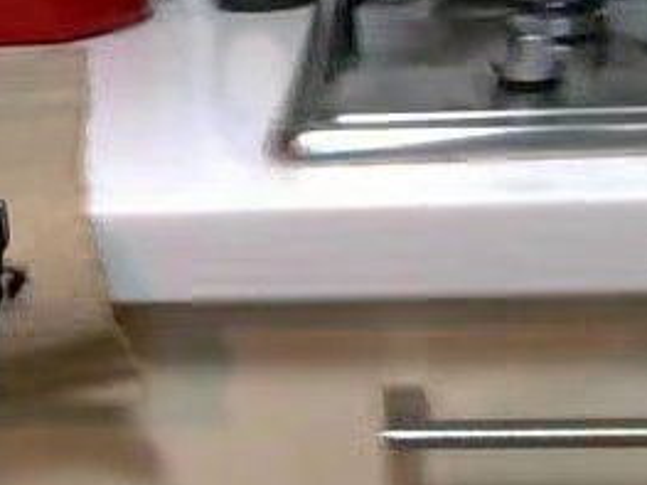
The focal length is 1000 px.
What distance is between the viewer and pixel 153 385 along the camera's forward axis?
14.32 inches

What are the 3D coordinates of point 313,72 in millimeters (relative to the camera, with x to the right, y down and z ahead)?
(-5, -83, 478)

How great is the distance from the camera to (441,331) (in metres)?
0.351

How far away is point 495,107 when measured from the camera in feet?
1.290

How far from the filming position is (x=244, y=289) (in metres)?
0.339

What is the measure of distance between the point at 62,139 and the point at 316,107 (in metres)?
0.109

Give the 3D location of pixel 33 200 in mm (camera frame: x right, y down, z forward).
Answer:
(-101, -15, 341)

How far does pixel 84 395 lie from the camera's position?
360mm

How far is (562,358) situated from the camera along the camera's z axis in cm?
35.1

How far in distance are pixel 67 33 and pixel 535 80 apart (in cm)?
37.3

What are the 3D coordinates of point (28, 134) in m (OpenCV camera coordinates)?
(-0.129, -0.047, 0.423)

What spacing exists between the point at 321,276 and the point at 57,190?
9.9 cm

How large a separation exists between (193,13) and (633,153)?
1.534 feet

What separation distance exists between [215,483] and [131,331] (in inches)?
2.73

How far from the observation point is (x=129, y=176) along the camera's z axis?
375 millimetres

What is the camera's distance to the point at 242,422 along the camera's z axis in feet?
1.212

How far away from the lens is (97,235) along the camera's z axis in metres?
0.338
